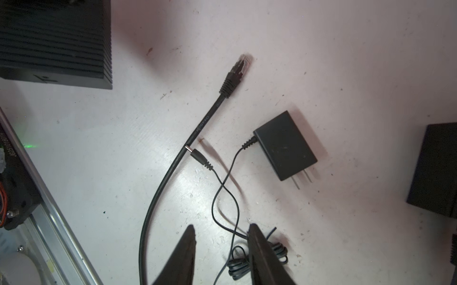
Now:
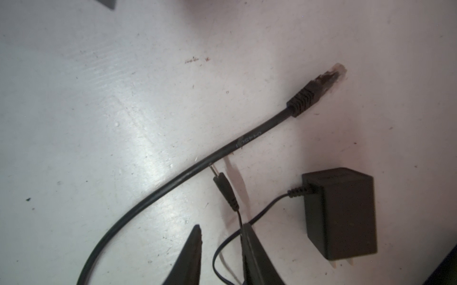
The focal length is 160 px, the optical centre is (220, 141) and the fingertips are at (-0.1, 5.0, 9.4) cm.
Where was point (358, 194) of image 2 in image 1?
[281, 125]
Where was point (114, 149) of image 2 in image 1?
[138, 164]
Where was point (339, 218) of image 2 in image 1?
[275, 147]
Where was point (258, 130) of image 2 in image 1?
[207, 116]
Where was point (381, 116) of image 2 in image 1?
[292, 69]
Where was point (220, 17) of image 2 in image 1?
[170, 66]
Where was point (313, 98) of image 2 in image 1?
[233, 82]
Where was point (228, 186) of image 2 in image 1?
[201, 155]
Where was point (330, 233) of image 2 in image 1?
[274, 160]
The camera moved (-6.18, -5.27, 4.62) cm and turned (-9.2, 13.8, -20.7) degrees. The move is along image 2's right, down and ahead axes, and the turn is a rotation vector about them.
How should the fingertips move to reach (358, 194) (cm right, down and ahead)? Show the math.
Same point in image 1: (281, 125)
Lens distortion: small
Without the rotation = (281, 125) rotated by (9.2, -13.8, 20.7) degrees = (247, 116)
Shift in x = 247 - 358 = -111 px
Pixels from centre = 247 - 220 = 27 px
Depth = (focal length * move right - pixels from centre * move ahead) / shift = (160 * (-6.18) - 27 * 4.62) / (-111) = (-988.8 - 124.74) / (-111) = -1113.54 / (-111) = 10.0 cm
Right of the camera ≈ 8.7 cm
Down from the camera ≈ 3.1 cm
From the fingertips = (right, down, depth) - fingertips = (8.7, 3.1, 10.0) - (-0.1, 5.0, 9.4) = (8.8, -1.9, 0.6) cm
Between the fingers? no
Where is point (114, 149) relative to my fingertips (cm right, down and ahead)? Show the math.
Same point in image 1: (138, 164)
Lens distortion: small
Without the rotation = (138, 164) rotated by (9.2, -13.8, 20.7) degrees = (83, 97)
Shift in y = 97 - 149 = -52 px
Pixels from centre = 97 - 141 = -44 px
Depth = (focal length * move down - pixels from centre * move ahead) / shift = (160 * (-5.27) - (-44) * 4.62) / (-52) = (-843.2 - (-203.28)) / (-52) = -639.92 / (-52) = 12.3 cm
Right of the camera = (x - centre x) * depth / focal length = (114 - 220) * 12.3 / 160 = -8.1 cm
Down from the camera = (y - centre y) * depth / focal length = (149 - 141) * 12.3 / 160 = 0.6 cm
From the fingertips = (right, down, depth) - fingertips = (-8.1, 0.6, 12.3) - (-0.1, 5.0, 9.4) = (-8.0, -4.4, 2.9) cm
Between the fingers? no
